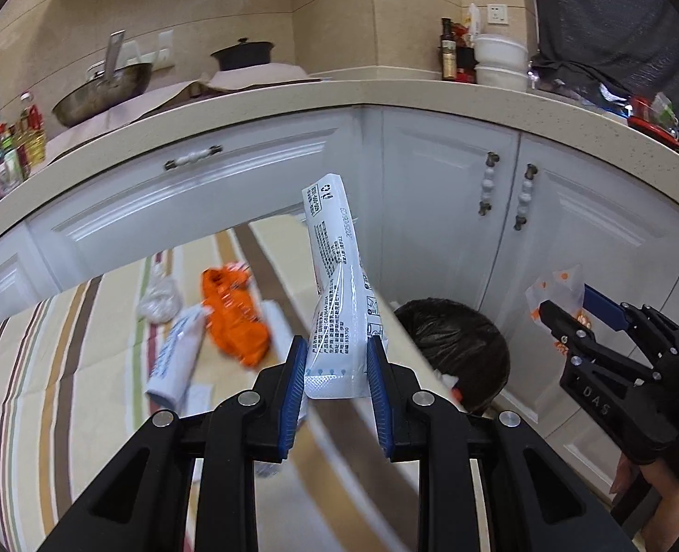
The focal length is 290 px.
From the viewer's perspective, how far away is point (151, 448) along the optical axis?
52 millimetres

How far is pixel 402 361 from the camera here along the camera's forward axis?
0.23 meters

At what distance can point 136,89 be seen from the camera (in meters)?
0.46

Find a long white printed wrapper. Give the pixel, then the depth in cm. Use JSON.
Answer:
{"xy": [337, 290], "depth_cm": 13.4}

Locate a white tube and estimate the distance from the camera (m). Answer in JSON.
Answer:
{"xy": [175, 355], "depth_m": 0.209}

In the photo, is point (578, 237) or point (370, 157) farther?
point (370, 157)

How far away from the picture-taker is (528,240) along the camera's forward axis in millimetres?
419

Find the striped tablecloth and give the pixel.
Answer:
(82, 392)

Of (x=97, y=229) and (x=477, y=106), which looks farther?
(x=97, y=229)

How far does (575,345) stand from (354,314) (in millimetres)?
132

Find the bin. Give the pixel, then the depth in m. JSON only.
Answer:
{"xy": [458, 341], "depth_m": 0.568}

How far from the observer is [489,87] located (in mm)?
327

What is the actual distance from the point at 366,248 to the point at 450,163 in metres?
0.42

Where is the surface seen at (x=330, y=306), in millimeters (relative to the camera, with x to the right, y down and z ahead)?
(-4, 14, 130)

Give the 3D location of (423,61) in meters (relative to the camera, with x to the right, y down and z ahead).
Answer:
(0.270, -0.685, 0.699)

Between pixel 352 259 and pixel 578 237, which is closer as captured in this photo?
pixel 352 259

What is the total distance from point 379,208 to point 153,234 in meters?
0.56

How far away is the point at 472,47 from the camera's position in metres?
0.61

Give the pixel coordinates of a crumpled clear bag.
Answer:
(161,295)

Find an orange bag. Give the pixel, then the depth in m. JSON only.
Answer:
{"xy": [235, 318], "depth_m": 0.220}

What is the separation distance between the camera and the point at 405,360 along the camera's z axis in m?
0.23

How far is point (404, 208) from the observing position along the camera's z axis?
67.1 cm

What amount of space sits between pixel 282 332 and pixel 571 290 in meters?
0.23
